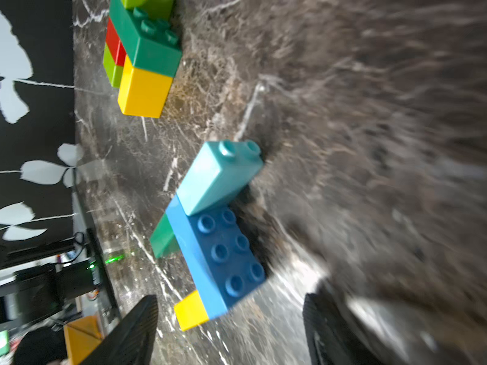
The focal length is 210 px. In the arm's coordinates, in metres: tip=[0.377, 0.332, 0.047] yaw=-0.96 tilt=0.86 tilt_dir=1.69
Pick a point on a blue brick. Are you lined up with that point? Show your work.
Blue brick: pixel (226, 271)
Spot straight below the gripper: (235, 299)
Error right in the image: about -0.008 m
Error up in the image: about 0.009 m
Image right, in the arm's axes = (cos(yaw), sin(yaw)) = (cos(-0.96), sin(-0.96)) = (0.574, -0.819)
Image up, in the arm's axes = (-sin(yaw), cos(yaw)) = (0.819, 0.574)
Move = error right * image right + error up * image up = -0.008 * (0.574, -0.819) + 0.009 * (0.819, 0.574) = (0.003, 0.012) m
Target = tip + move = (0.377, 0.332) + (0.003, 0.012) = (0.380, 0.344) m
Length of the move = sqrt(0.003^2 + 0.012^2) = 0.012 m
Lined up (within 0.02 m)? 0.012 < 0.02, so yes
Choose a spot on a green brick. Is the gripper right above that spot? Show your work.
Green brick: pixel (149, 41)
Spot straight below the gripper: (235, 299)
Error right in the image: about -0.072 m
Error up in the image: about 0.134 m
Image right, in the arm's axes = (cos(yaw), sin(yaw)) = (cos(-0.96), sin(-0.96)) = (0.574, -0.819)
Image up, in the arm's axes = (-sin(yaw), cos(yaw)) = (0.819, 0.574)
Move = error right * image right + error up * image up = -0.072 * (0.574, -0.819) + 0.134 * (0.819, 0.574) = (0.068, 0.136) m
Target = tip + move = (0.377, 0.332) + (0.068, 0.136) = (0.445, 0.468) m
Length of the move = sqrt(0.068^2 + 0.136^2) = 0.152 m
Lined up (within 0.02 m)? 0.152 >= 0.02, so no
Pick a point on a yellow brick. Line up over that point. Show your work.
Yellow brick: pixel (145, 86)
Spot straight below the gripper: (235, 299)
Error right in the image: about -0.096 m
Error up in the image: about 0.115 m
Image right, in the arm's axes = (cos(yaw), sin(yaw)) = (cos(-0.96), sin(-0.96)) = (0.574, -0.819)
Image up, in the arm's axes = (-sin(yaw), cos(yaw)) = (0.819, 0.574)
Move = error right * image right + error up * image up = -0.096 * (0.574, -0.819) + 0.115 * (0.819, 0.574) = (0.039, 0.145) m
Target = tip + move = (0.377, 0.332) + (0.039, 0.145) = (0.416, 0.477) m
Length of the move = sqrt(0.039^2 + 0.145^2) = 0.150 m
Lined up before the move (within 0.02 m)? 0.150 >= 0.02, so no
